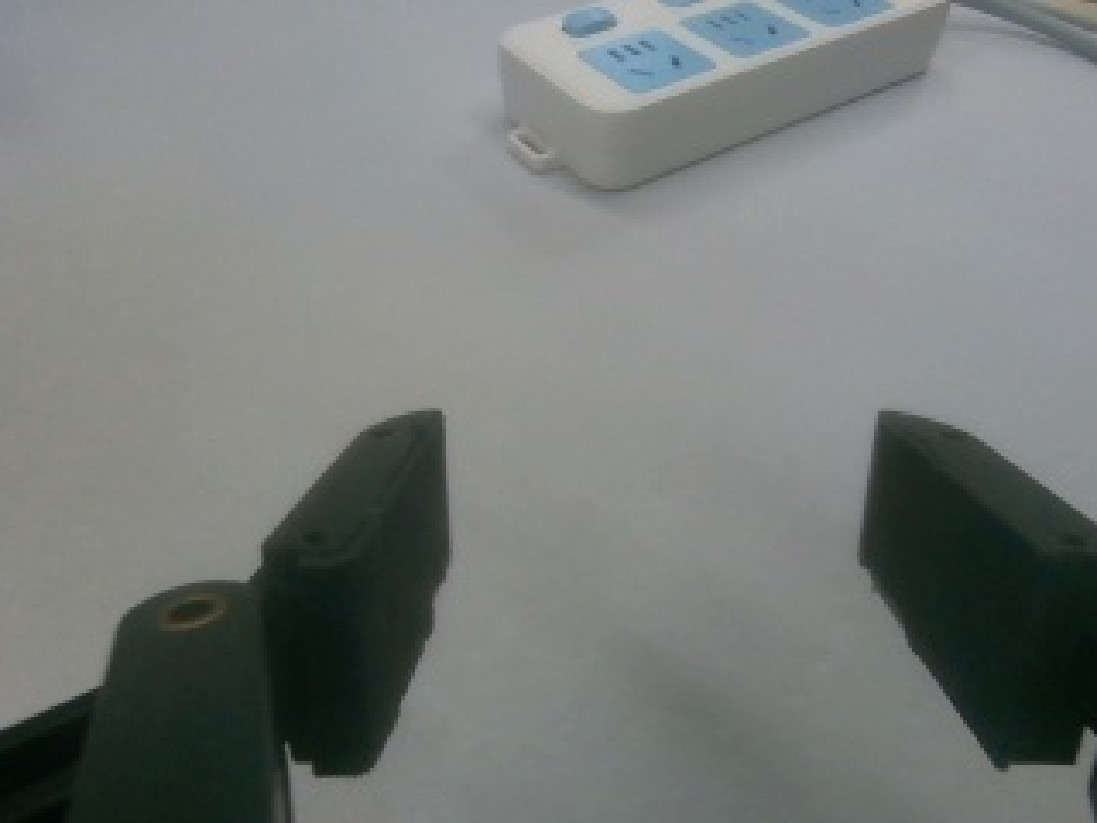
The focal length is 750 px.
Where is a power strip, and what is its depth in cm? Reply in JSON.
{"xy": [725, 66], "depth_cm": 23.6}
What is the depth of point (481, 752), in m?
0.132
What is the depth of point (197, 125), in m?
0.267
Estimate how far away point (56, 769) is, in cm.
6.2
